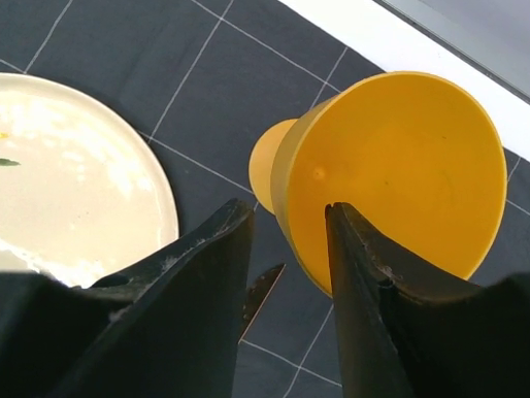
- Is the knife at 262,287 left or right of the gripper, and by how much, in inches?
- 0.9in left or so.
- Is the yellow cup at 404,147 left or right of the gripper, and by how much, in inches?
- 1.9in right or so.
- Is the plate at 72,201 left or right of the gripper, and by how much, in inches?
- 5.6in left or so.
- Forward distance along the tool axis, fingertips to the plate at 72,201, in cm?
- Close to 6.4cm.
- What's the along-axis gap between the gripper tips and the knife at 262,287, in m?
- The knife at 262,287 is 0.036m ahead.
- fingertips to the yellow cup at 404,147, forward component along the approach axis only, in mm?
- Still 28mm.
